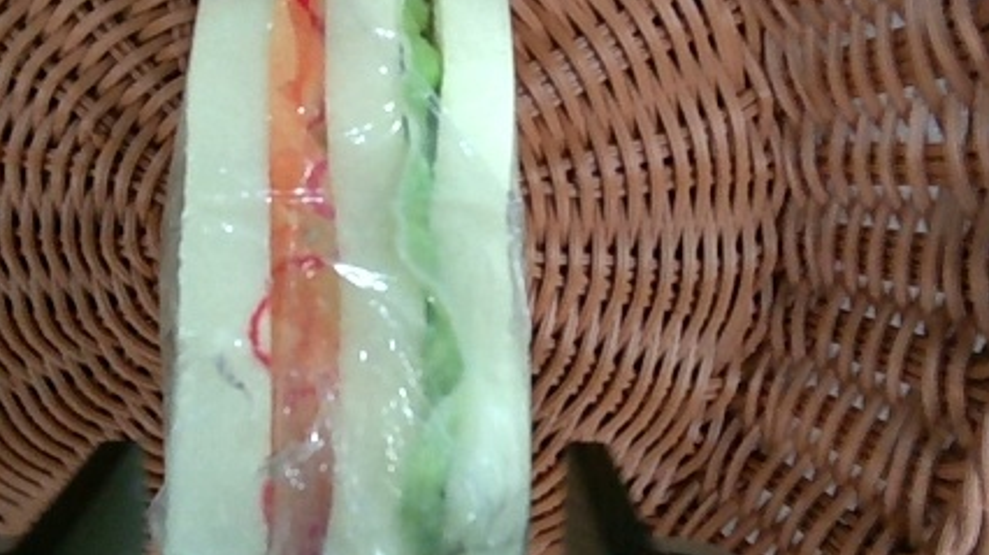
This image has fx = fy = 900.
Distance from the fingertips to the sandwich at (x=340, y=289): 2.3 inches.
